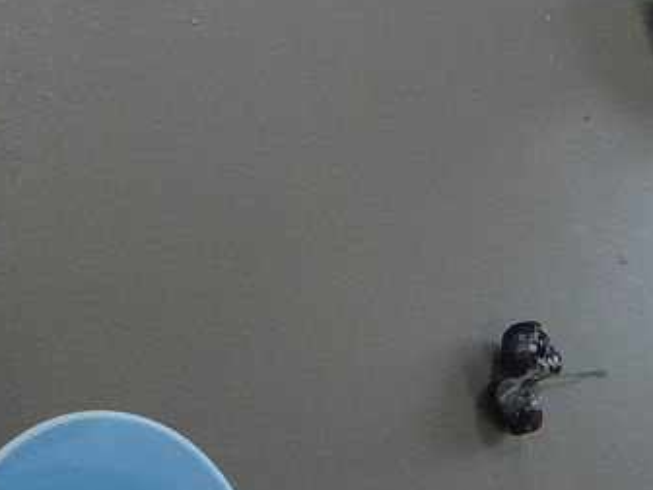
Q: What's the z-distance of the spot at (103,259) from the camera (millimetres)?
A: Approx. 317 mm.
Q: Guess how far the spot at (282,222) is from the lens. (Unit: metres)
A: Approx. 0.377 m.
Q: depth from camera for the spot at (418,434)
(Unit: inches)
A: Approx. 14.8 in.
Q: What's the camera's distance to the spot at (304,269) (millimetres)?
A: Approx. 373 mm.
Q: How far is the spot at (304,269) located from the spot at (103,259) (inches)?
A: Approx. 3.5 in.
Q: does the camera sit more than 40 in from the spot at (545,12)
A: No.
